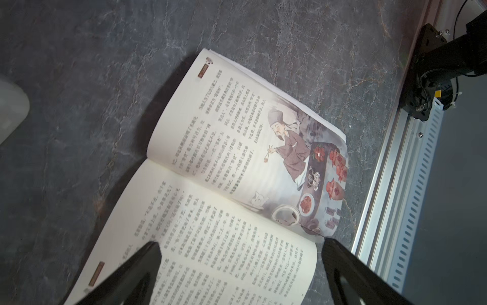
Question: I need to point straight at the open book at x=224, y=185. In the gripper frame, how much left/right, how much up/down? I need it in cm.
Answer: 2 cm to the left, then 4 cm down

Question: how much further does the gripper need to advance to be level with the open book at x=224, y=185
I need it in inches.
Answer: 4 in

